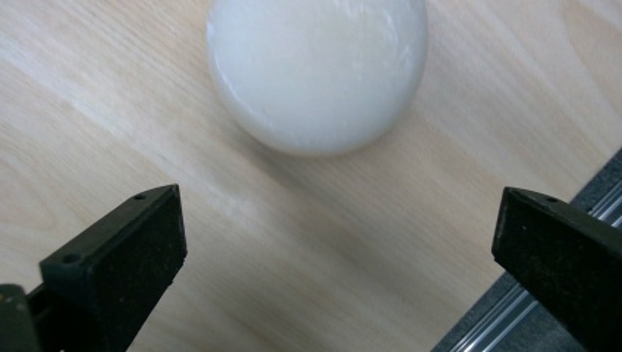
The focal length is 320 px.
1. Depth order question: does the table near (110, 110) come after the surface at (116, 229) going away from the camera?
yes
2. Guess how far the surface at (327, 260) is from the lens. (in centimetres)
14.3
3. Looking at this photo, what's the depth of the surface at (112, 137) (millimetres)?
129
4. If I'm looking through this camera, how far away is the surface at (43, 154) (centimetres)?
12.9
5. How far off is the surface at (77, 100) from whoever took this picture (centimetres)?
12.5
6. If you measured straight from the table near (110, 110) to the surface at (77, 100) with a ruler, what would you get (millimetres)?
13
